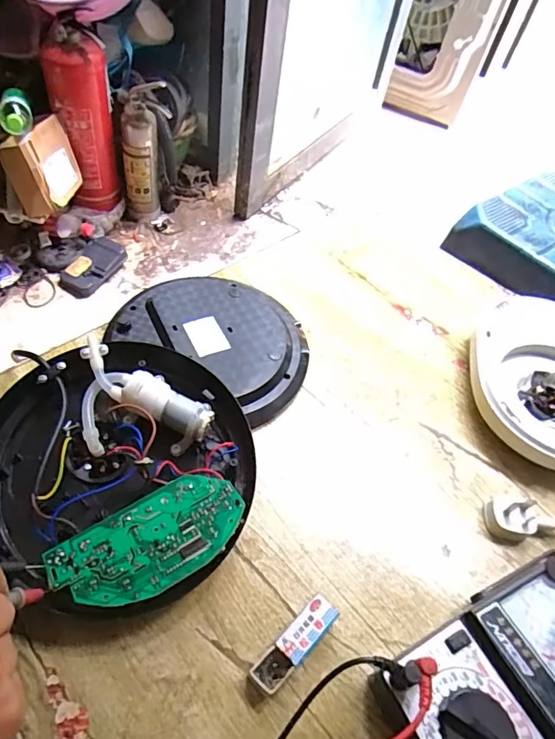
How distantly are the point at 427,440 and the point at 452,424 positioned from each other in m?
0.038

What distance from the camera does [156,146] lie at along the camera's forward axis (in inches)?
48.97

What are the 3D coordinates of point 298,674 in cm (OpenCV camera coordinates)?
(1.3, 21.4, 34.9)

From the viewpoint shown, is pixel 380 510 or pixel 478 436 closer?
pixel 380 510

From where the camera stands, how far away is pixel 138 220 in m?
1.354

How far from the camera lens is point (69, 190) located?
1.121m

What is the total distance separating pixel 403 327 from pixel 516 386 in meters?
0.134

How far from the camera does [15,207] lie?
3.517ft

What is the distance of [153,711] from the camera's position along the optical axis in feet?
1.051

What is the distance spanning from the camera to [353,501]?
0.446 meters

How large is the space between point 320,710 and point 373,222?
207.5cm

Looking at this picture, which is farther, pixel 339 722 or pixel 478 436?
pixel 478 436

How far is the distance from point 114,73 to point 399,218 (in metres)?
1.453

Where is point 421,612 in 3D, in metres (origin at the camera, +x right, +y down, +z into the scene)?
(0.107, 0.186, 0.390)

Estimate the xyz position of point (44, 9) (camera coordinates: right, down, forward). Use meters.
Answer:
(-0.502, -0.773, 1.005)

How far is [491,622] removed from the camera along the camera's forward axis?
35.1 centimetres

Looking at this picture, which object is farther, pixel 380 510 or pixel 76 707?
pixel 380 510

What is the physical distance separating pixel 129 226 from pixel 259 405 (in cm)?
104.4

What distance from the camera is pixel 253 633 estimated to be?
361 mm

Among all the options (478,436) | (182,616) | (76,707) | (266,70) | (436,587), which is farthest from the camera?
(266,70)

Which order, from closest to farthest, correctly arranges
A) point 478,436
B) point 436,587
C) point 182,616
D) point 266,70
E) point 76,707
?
point 76,707
point 182,616
point 436,587
point 478,436
point 266,70

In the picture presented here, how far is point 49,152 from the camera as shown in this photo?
1067 millimetres

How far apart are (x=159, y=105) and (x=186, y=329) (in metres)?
0.891
